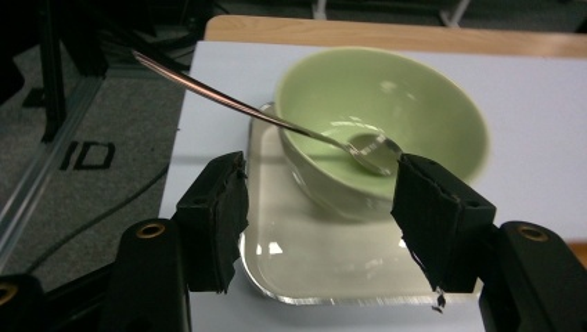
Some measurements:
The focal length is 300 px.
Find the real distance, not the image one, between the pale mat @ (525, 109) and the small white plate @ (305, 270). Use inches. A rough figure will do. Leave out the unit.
11
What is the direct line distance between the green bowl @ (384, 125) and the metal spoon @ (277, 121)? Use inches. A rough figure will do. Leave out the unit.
4
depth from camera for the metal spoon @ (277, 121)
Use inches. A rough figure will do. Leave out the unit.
6
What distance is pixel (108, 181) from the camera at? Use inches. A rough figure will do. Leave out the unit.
35
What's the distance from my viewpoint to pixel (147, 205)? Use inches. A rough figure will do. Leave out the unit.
34
